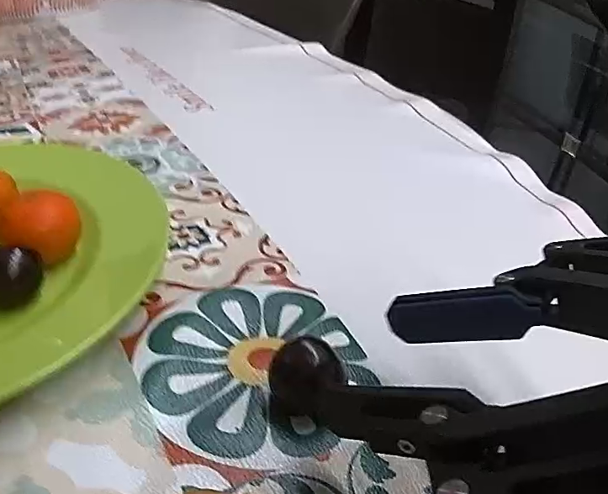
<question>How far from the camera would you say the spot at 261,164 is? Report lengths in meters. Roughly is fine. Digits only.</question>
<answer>0.35</answer>
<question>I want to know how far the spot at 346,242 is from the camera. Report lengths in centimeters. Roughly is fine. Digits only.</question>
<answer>28</answer>
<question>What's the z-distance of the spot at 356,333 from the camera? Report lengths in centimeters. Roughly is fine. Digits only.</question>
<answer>22</answer>
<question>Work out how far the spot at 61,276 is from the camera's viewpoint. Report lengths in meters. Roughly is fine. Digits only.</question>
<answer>0.21</answer>
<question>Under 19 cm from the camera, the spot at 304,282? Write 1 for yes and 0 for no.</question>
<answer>0</answer>
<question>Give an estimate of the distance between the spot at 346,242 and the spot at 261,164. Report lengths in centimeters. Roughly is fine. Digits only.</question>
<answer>10</answer>
